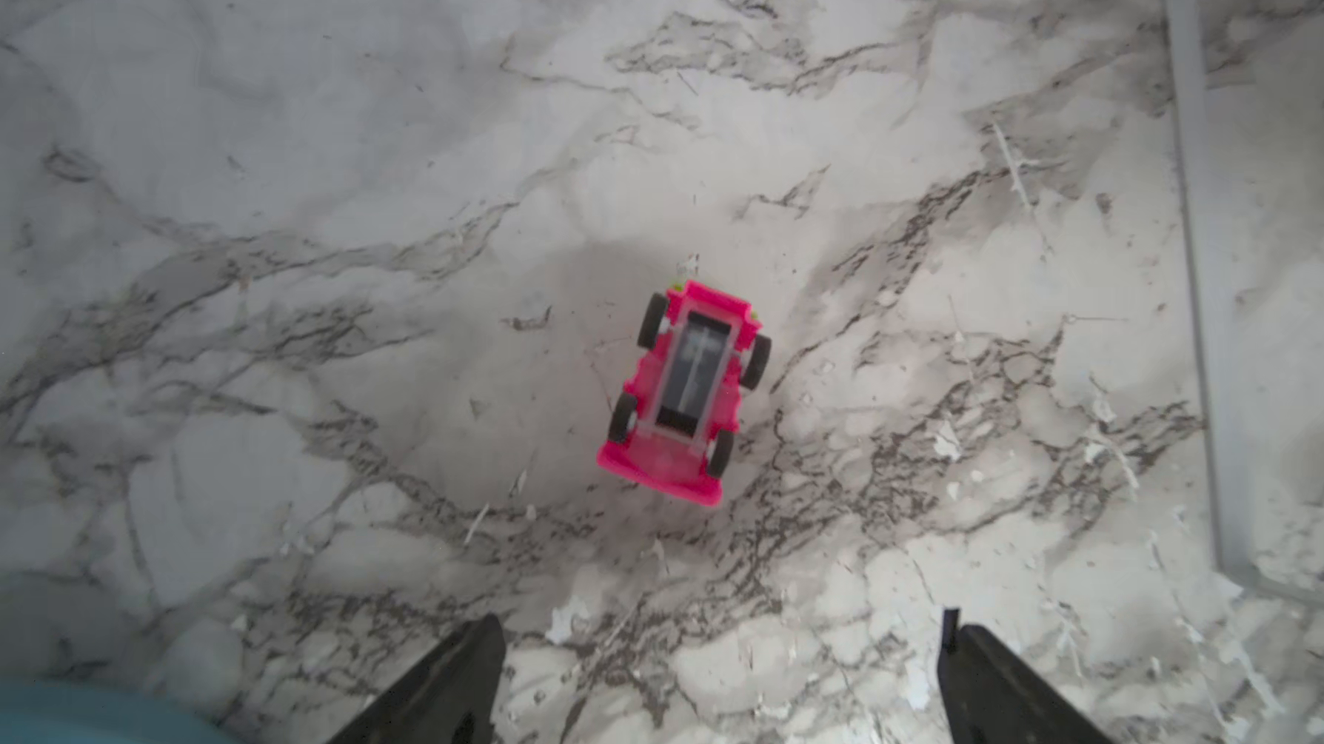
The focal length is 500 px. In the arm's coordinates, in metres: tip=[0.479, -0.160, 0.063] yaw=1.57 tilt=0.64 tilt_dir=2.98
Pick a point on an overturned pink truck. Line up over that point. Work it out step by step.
Overturned pink truck: at (683, 389)
Where the gripper would land: (699, 580)
Error right in the image ≈ -0.006 m
Error up in the image ≈ 0.046 m
Image right, in the arm's axes = (cos(yaw), sin(yaw)) = (cos(1.57), sin(1.57)) = (0.001, 1.000)
Image up, in the arm's axes = (-sin(yaw), cos(yaw)) = (-1.000, 0.001)
Move = error right * image right + error up * image up = -0.006 * (0.001, 1.000) + 0.046 * (-1.000, 0.001) = (-0.046, -0.006) m
New position = tip + move = (0.479, -0.160) + (-0.046, -0.006) = (0.433, -0.166) m
Distance to move = sqrt((-0.046)^2 + (-0.006)^2) = 0.046 m
Lined up before the move (within 0.02 m)? 0.046 >= 0.02, so no
